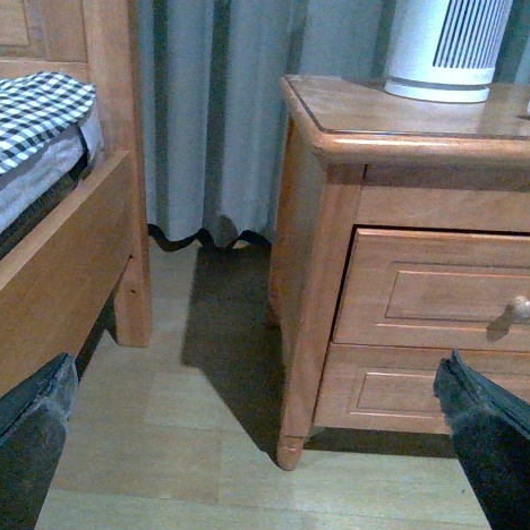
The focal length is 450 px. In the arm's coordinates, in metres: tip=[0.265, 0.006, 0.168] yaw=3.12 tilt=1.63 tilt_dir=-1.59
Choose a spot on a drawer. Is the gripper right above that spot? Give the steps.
Drawer: pixel (421, 289)
Where the gripper would land: below the image
Gap right in the image ≈ 0.208 m
Gap up in the image ≈ 0.322 m
Image right, in the arm's axes = (cos(yaw), sin(yaw)) = (cos(3.12), sin(3.12)) = (-1.000, 0.022)
Image up, in the arm's axes = (-sin(yaw), cos(yaw)) = (-0.022, -1.000)
Move = gap right · image right + gap up · image up = 0.208 · (-1.000, 0.022) + 0.322 · (-0.022, -1.000) = (-0.215, -0.317) m
Goal = tip + move = (0.265, 0.006) + (-0.215, -0.317) = (0.050, -0.311) m
Length of the move = √((-0.215)² + (-0.317)²) = 0.383 m
Lined up (within 0.02 m)? 0.383 ≥ 0.02, so no
